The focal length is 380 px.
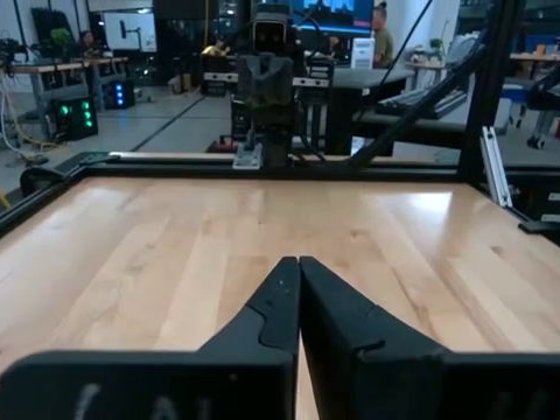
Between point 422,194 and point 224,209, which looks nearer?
point 224,209

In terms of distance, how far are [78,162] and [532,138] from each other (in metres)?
5.26

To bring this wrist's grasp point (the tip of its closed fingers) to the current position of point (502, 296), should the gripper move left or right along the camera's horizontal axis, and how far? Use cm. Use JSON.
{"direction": "right", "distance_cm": 22.2}

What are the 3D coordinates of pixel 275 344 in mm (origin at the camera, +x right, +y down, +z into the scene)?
(-1, 21, 60)

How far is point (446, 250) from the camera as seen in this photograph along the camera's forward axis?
48.2 cm

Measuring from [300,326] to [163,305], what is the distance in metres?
0.30

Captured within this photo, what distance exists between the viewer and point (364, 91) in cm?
99.8

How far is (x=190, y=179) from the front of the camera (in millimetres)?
700

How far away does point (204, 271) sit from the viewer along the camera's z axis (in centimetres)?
41.6

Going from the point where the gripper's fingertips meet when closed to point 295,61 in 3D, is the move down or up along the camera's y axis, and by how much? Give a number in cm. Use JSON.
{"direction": "up", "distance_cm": 23.6}

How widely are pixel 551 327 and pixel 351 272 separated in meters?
0.19

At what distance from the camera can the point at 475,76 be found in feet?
2.24

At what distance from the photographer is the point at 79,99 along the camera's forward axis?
4307 mm

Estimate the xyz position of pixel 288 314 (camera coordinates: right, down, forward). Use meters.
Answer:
(0.002, 0.020, 0.071)

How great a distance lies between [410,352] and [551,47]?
19.483 ft

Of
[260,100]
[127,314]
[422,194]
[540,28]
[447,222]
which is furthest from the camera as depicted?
[540,28]

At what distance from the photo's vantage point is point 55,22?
4632 mm

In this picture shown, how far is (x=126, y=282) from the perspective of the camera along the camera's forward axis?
391 mm

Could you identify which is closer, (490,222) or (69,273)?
(69,273)

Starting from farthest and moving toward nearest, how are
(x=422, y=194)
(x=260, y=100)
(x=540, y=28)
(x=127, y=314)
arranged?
(x=540, y=28) → (x=422, y=194) → (x=260, y=100) → (x=127, y=314)

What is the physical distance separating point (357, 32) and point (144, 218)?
1224mm

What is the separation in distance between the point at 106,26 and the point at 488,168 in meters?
5.63

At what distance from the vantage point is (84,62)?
4625 millimetres

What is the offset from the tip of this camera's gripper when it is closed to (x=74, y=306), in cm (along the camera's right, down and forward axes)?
(-20.3, 7.3, 24.1)

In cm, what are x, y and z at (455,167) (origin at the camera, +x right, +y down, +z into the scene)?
(34.7, -8.4, 76.6)

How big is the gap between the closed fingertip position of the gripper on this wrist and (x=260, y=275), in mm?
309

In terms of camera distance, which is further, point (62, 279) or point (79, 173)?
point (79, 173)
